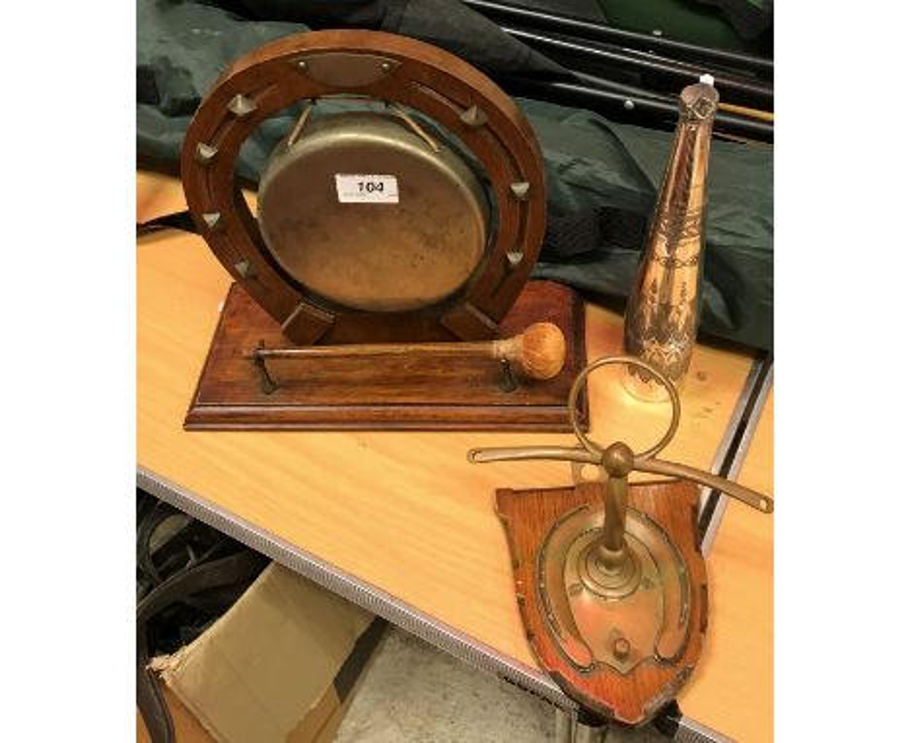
<question>is the wooden gong stand nearer to camera compared to the brass ring
Yes or no?</question>
<answer>no</answer>
<question>Could you work out the distance between the wooden gong stand seen at (333,323) and the brass ring seen at (621,360)? Use a full sentence.</question>
<answer>In the real scene, the wooden gong stand seen at (333,323) and the brass ring seen at (621,360) are separated by 0.293 m, point to point.</answer>
<question>How far is the gong mallet seen at (504,351) to the round brass disc seen at (372,230)? Use a full sentence.</question>
<answer>Measured point to point, the gong mallet seen at (504,351) and the round brass disc seen at (372,230) are 0.145 m apart.</answer>
<question>Find the distance between the gong mallet and the camera. Use a full sentence.</question>
<answer>The distance from the camera to the gong mallet is 1.125 m.</answer>
<question>how far between the spot at (584,518) and the spot at (329,257)
Use a full sentence.</question>
<answer>From the spot at (584,518) to the spot at (329,257) it is 0.286 m.</answer>
<question>Looking at this photo, what's the depth of the spot at (722,226)? Use a full sentence.</question>
<answer>The spot at (722,226) appears at a camera distance of 1.120 m.</answer>
